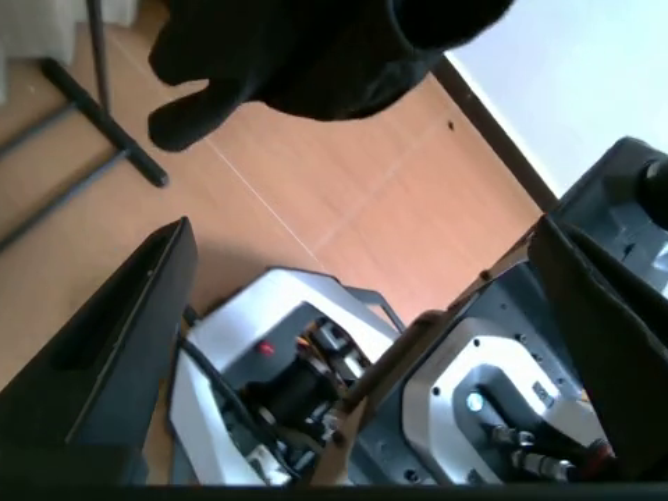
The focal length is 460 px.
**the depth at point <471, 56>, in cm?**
around 153.6 cm

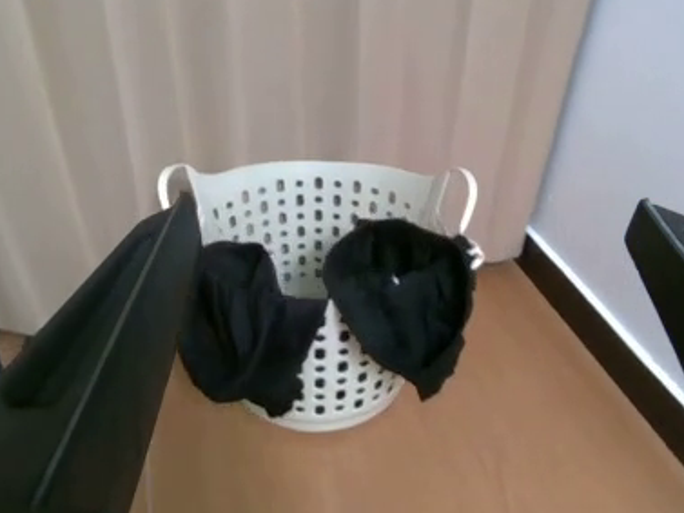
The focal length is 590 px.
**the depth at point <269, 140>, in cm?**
around 101.4 cm

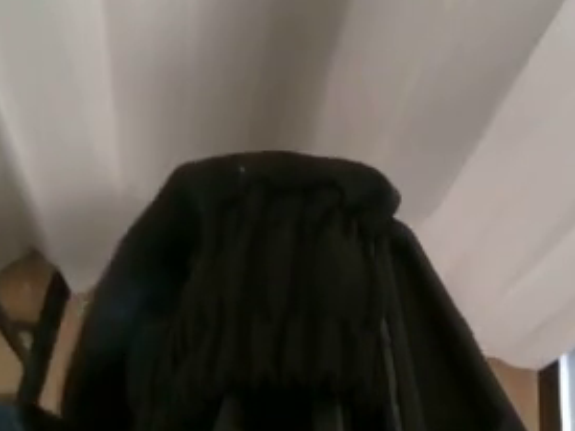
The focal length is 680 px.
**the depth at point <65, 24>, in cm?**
around 80.0 cm

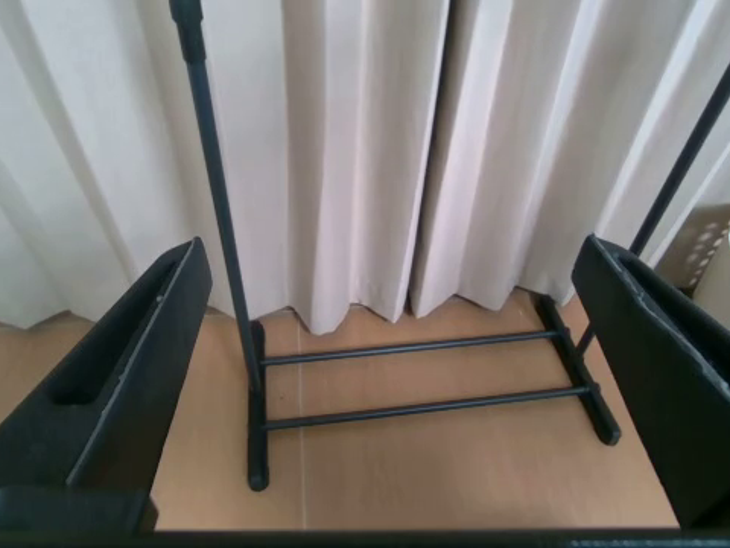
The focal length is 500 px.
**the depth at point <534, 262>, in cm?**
around 130.3 cm

